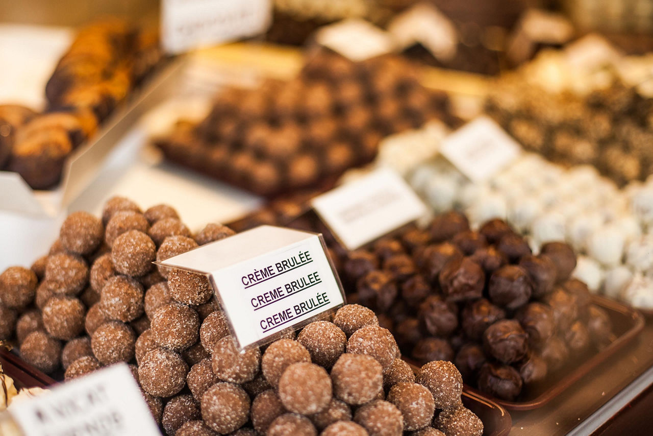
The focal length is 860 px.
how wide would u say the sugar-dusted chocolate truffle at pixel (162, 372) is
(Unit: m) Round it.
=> 0.03 m.
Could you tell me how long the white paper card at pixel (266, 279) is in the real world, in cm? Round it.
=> 10 cm.
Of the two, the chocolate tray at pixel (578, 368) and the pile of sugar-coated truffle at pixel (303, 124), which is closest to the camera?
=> The chocolate tray.
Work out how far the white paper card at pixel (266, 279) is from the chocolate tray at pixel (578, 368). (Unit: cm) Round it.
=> 23 cm.
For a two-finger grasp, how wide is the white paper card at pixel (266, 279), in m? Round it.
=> 0.07 m.
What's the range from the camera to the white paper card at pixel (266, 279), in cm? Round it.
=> 47 cm.
